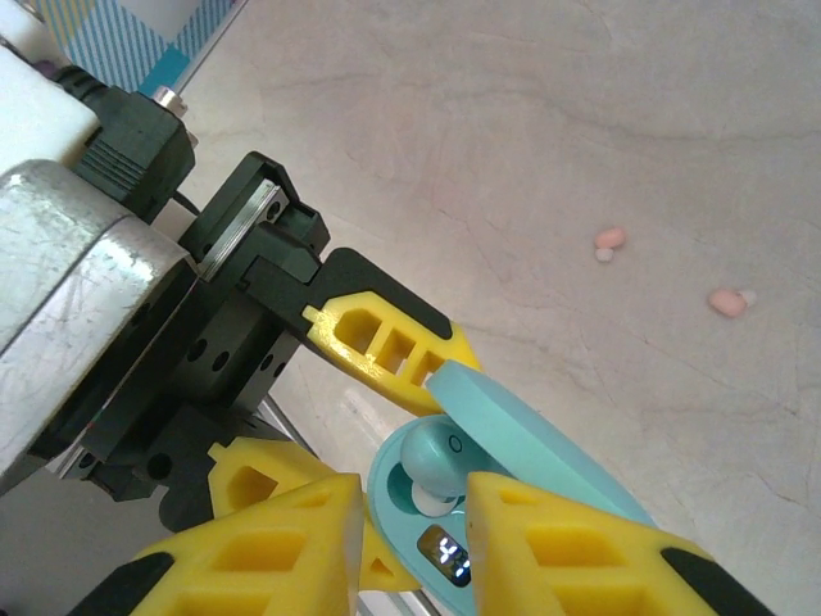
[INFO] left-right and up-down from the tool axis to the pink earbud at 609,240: right: 147 mm, down: 44 mm
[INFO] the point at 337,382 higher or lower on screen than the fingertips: higher
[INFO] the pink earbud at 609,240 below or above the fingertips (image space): above
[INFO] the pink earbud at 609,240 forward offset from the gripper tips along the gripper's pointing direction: 285 mm
